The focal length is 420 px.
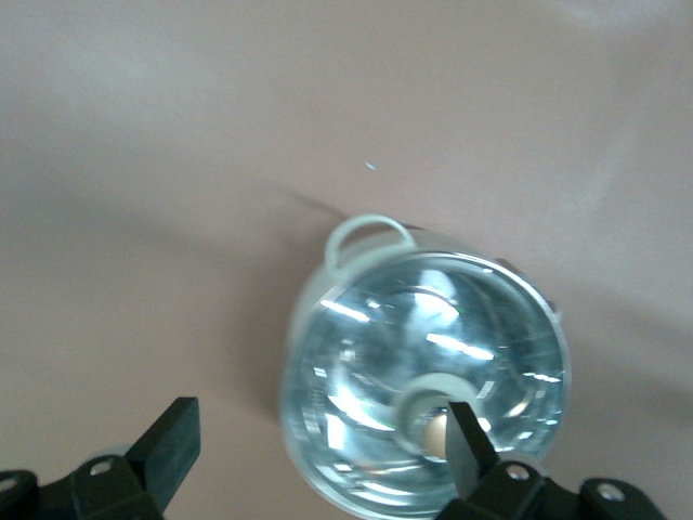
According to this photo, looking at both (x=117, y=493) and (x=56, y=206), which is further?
(x=56, y=206)

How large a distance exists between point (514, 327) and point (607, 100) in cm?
26.8

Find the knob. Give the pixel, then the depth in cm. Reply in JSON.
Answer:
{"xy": [432, 433], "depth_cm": 29.1}

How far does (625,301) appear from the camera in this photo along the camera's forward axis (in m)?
0.486

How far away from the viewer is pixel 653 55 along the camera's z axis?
0.438m

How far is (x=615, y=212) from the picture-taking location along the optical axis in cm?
46.6

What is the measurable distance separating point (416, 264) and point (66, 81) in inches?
15.12

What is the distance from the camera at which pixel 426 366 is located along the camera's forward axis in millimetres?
456

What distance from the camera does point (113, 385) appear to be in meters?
0.468

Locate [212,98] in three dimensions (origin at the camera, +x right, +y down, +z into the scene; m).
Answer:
(-0.138, -0.167, 0.420)

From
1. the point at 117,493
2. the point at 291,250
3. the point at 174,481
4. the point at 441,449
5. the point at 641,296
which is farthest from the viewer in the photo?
the point at 641,296

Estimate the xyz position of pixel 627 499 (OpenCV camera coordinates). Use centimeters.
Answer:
(6.2, 5.3, 9.3)

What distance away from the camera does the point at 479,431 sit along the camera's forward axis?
0.127 meters

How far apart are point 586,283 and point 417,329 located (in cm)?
20.7

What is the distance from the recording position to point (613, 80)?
440 mm

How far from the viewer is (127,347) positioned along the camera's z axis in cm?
46.1

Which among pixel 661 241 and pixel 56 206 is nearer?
pixel 56 206

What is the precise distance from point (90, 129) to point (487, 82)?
40.7cm
